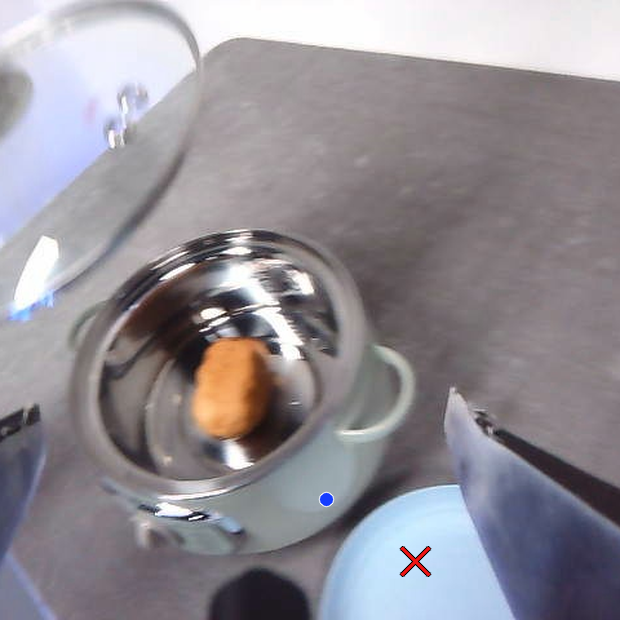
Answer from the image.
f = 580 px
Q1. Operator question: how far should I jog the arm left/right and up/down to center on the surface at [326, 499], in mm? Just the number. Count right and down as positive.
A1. 55, 206

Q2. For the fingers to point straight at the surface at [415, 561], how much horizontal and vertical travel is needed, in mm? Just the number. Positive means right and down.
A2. 120, 254

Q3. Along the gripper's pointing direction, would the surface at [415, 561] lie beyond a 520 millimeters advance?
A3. No.

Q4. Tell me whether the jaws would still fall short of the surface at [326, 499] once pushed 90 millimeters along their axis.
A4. Yes.

